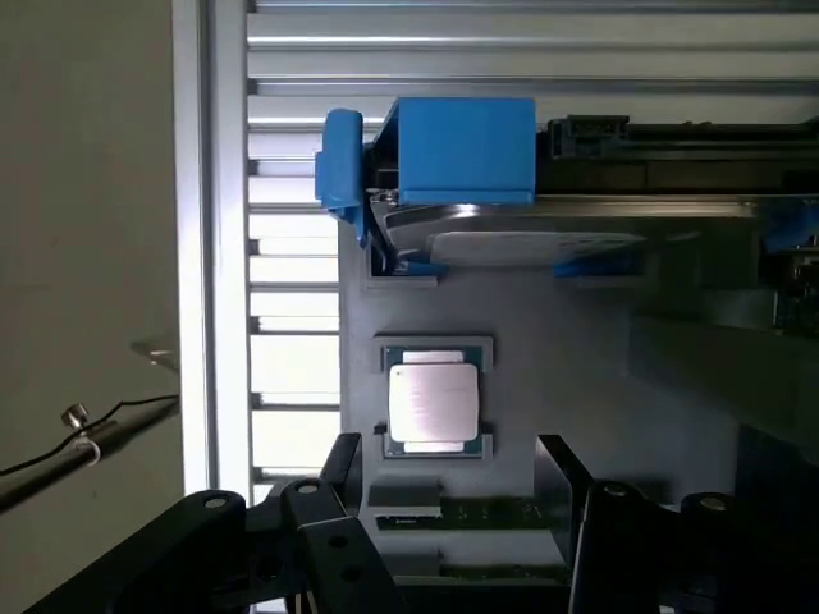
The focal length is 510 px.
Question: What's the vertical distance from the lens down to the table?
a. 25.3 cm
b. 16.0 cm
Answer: a. 25.3 cm

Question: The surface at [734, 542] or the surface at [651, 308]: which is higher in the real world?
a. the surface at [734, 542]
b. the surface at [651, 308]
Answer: a. the surface at [734, 542]

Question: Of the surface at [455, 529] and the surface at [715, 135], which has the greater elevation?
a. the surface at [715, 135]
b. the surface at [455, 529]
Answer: a. the surface at [715, 135]

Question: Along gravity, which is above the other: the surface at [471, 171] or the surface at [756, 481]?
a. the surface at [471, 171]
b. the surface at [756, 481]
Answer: a. the surface at [471, 171]

